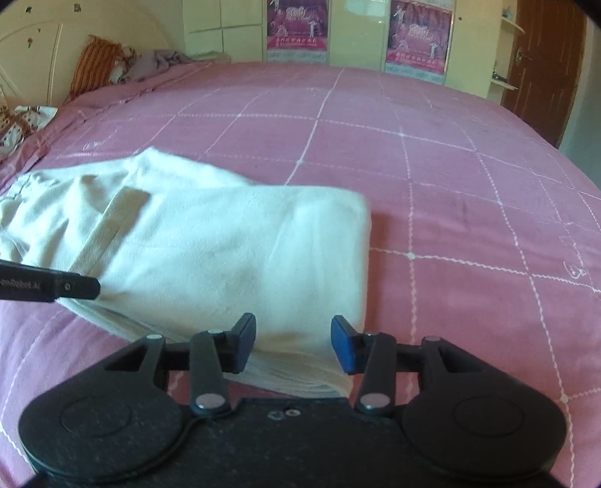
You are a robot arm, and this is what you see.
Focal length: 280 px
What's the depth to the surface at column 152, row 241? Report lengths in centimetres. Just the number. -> 25.1
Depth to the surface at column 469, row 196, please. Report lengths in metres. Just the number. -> 0.339
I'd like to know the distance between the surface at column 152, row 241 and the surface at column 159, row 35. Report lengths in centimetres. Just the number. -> 177.2
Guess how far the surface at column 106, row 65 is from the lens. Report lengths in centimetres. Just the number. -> 79.2
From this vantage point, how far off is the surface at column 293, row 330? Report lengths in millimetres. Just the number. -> 192
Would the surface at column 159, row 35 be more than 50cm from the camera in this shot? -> yes
